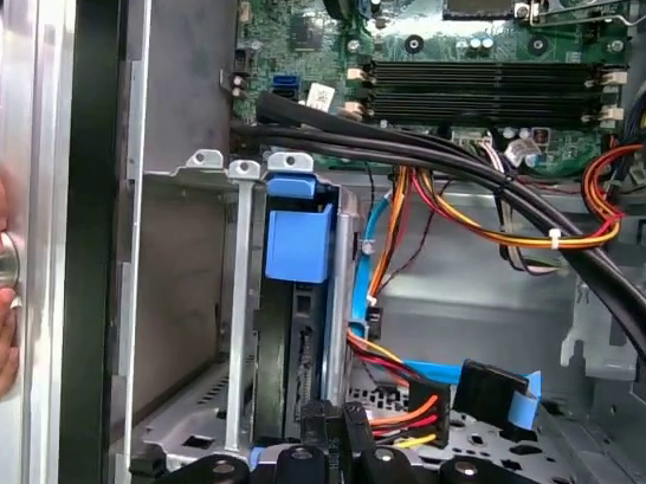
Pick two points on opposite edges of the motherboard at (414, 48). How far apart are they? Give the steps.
Actual size ≈ 24.2 cm
Opposite edges: (238, 35), (624, 65)
Apparent size = √((624 - 238)² + (65 - 35)²) = 387 px
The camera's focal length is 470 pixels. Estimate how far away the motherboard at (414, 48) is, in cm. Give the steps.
Depth = focal length × actual size / apparent size = 470 × 24.2 / 387 = 29.4 cm
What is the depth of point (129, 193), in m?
0.179
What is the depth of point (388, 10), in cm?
30.2
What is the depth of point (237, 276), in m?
0.184
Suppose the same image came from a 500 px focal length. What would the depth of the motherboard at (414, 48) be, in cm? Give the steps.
Depth = focal length × actual size / apparent size = 500 × 24.2 / 387 = 31.3 cm
